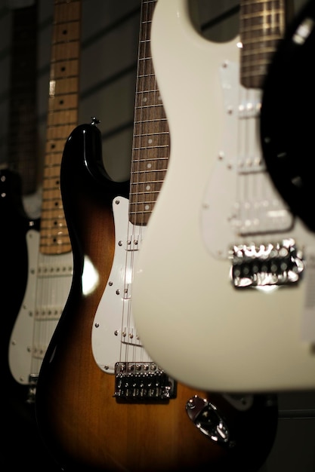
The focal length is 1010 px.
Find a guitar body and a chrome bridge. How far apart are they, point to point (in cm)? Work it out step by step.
Guitar body: pixel (93, 390), depth ≈ 126.7 cm
Chrome bridge: pixel (266, 264), depth ≈ 107.5 cm
Offset across the image ≈ 25.6 cm
Depth offset = 126.7 − 107.5 = 19.2 cm
Total distance = √(offset across the image² + depth offset²) = √(25.6² + 19.2²) = 32.0 cm
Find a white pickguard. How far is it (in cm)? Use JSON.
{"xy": [119, 299], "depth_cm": 128.2}
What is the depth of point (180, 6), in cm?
122.9
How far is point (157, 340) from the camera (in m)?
1.109
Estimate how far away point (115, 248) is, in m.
1.305
